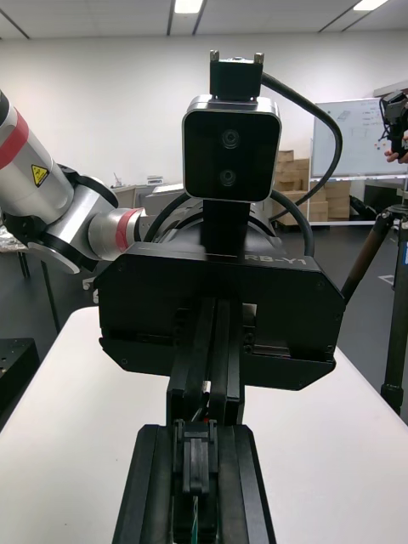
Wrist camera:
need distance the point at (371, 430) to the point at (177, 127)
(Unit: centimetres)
roughly 468.9 cm
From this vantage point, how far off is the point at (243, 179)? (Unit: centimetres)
roughly 16.4 cm
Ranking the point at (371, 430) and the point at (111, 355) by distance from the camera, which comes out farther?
the point at (371, 430)
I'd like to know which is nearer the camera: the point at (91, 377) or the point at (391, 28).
the point at (91, 377)
